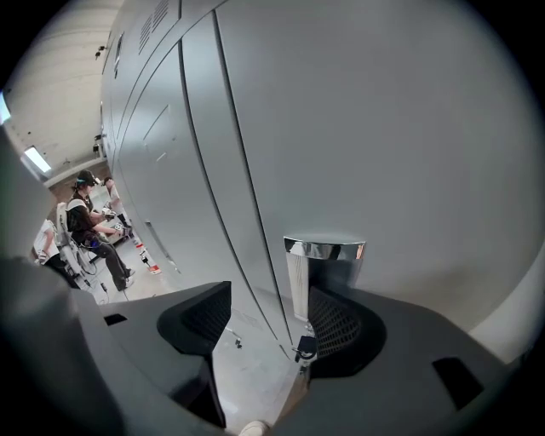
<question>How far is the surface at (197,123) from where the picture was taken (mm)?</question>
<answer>The camera is 61 millimetres from the surface at (197,123).</answer>
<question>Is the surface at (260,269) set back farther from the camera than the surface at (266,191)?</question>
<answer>Yes.</answer>
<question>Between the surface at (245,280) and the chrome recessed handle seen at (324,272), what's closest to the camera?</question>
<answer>That's the chrome recessed handle seen at (324,272).</answer>
